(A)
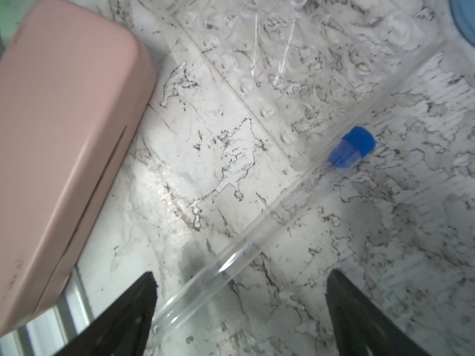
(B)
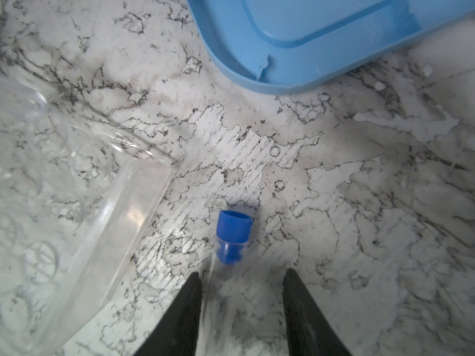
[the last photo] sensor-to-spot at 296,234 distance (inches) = 3.9
